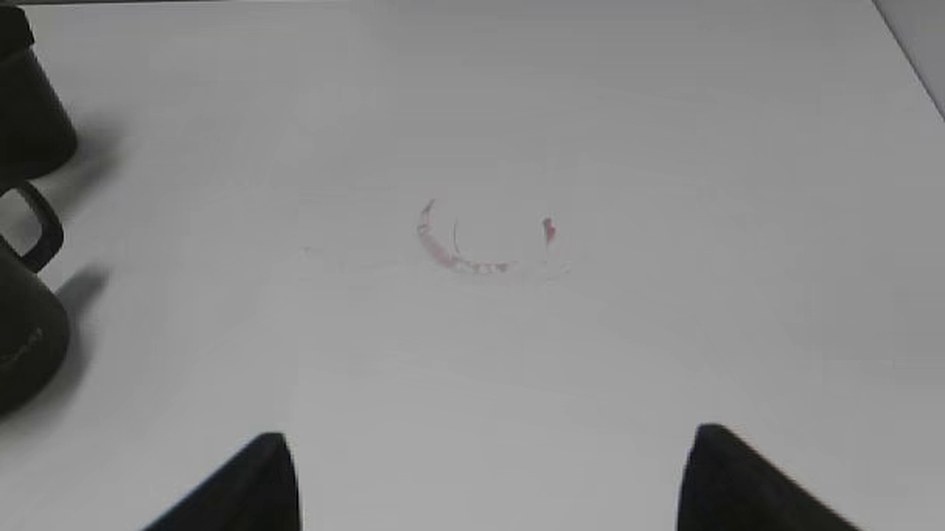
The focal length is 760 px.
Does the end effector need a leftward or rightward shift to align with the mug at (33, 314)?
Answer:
Left
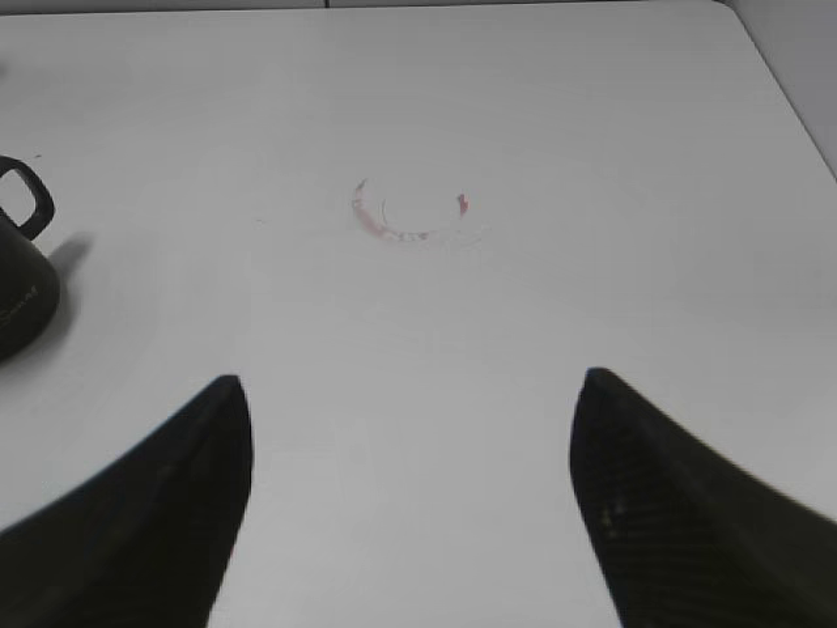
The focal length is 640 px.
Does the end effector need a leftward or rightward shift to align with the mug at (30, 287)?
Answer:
Left
